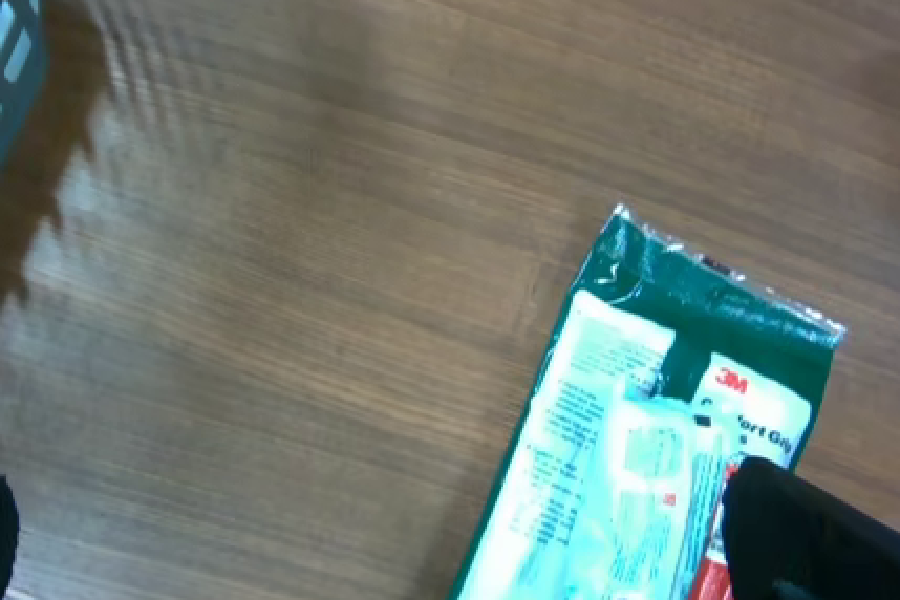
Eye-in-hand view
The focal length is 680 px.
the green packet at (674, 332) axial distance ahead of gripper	8.1 inches
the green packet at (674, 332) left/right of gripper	right
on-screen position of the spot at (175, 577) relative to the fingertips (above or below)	below
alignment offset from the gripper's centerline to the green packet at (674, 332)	right by 5.7 inches, down by 4.0 inches
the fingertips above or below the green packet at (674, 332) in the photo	below
